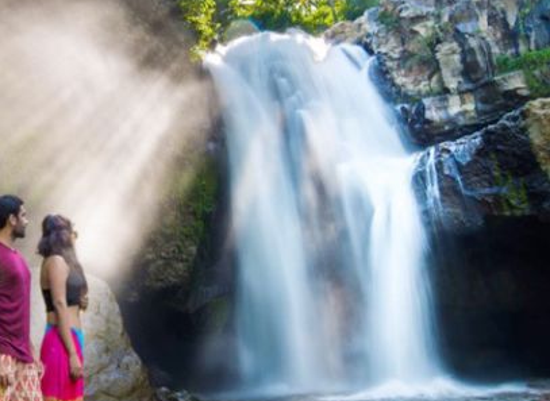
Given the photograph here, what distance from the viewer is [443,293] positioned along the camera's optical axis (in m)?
16.5

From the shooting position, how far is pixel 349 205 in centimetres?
1727

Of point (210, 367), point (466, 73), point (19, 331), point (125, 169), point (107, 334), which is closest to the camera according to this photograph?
point (19, 331)

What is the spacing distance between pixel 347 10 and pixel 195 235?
2577 centimetres

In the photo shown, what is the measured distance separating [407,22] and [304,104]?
641 centimetres

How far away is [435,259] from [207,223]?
19.9ft

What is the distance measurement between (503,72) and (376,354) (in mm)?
11316

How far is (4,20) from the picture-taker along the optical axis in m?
12.6

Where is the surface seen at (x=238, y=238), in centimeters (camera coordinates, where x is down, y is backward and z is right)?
(108, -1760, -106)

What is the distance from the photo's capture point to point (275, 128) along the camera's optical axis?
19.6 meters

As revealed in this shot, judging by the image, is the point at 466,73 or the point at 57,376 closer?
the point at 57,376

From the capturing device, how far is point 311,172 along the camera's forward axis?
18.5 m

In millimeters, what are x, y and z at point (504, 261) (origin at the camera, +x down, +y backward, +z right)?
(1571, -16416, 5943)

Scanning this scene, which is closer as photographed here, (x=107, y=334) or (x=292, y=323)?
(x=107, y=334)

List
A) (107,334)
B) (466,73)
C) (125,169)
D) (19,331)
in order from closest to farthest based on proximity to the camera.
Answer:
1. (19,331)
2. (107,334)
3. (125,169)
4. (466,73)

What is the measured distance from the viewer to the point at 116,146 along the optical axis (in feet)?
47.7

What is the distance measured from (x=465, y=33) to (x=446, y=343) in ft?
38.8

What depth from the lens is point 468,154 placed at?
15312 mm

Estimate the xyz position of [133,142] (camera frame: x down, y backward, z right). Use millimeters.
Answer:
(-1440, -14938, -3518)

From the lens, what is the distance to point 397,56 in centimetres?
2352

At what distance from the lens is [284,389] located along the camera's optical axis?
15033 mm

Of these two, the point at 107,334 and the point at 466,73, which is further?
the point at 466,73

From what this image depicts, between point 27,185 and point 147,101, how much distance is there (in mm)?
4327
